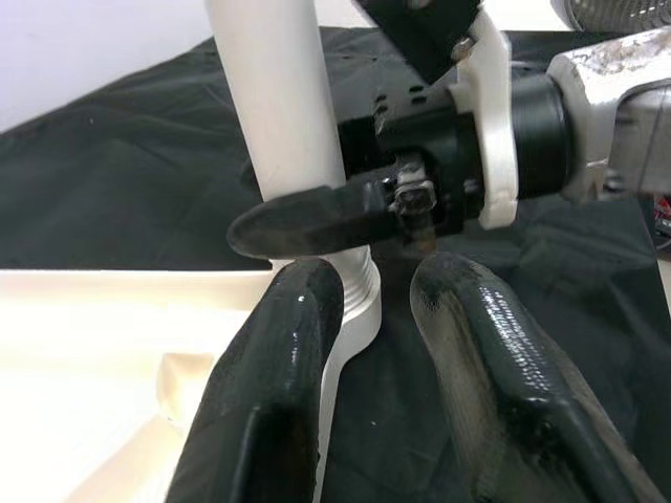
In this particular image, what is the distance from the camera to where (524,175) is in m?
0.157

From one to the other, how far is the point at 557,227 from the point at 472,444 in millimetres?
250

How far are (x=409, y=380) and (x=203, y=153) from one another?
0.304 meters

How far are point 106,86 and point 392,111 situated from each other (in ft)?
1.982

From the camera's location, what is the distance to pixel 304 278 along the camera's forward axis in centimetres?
8.6

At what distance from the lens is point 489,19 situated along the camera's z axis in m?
0.128

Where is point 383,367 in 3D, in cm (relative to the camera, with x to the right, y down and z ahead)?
(2.2, 5.8, 21.6)

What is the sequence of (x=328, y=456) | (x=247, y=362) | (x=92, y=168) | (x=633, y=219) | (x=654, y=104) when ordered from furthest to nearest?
(x=92, y=168) → (x=633, y=219) → (x=328, y=456) → (x=654, y=104) → (x=247, y=362)

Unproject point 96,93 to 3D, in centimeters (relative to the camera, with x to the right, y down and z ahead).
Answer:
(-33.8, -22.1, 58.8)

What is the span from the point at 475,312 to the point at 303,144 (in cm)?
11.5

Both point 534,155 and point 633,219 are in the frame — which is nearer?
point 534,155

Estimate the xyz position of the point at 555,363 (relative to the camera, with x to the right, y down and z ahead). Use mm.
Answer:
(30, 16, 60)

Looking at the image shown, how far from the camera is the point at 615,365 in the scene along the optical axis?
0.209 m

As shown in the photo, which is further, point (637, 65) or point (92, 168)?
point (92, 168)

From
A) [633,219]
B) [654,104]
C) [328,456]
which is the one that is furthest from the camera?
[633,219]

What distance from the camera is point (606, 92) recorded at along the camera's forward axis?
0.139 metres

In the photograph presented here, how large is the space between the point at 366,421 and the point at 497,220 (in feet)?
0.358

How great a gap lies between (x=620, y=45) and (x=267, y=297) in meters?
0.150

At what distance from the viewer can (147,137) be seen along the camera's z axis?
454 millimetres

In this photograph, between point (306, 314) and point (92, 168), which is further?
point (92, 168)

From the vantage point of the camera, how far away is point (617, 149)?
0.151m

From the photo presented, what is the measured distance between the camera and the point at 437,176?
15.4 centimetres

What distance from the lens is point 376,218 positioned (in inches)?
6.13
